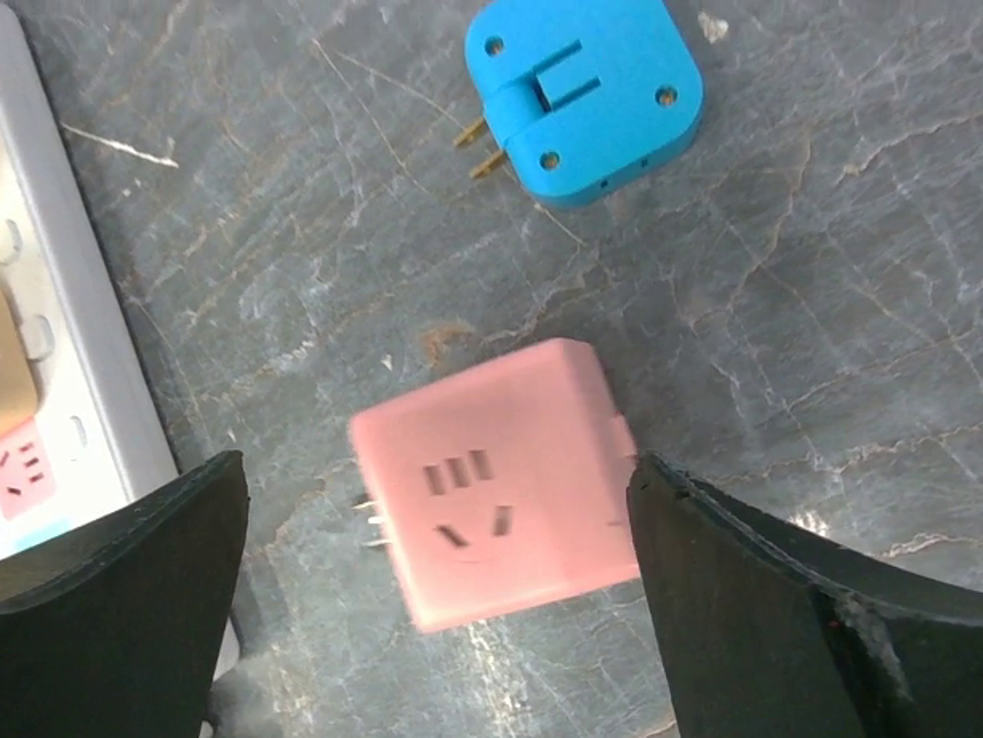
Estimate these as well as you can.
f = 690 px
1. Suppose this picture is shown in an ordinary, unmirrored preview. Does the blue adapter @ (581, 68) appear on the right or left side of the white power strip?
right
2. If the blue adapter should be pushed away from the white power strip, do the fingers go on its left or right side in the camera image?
left
3. Once the picture is rotated 180 degrees, which would have the larger top-origin y pixel value, the blue adapter or the white power strip?
the blue adapter
4. If you cropped rows off the top of the photo one at a time, which of the blue adapter or the white power strip would disappear first?
the blue adapter
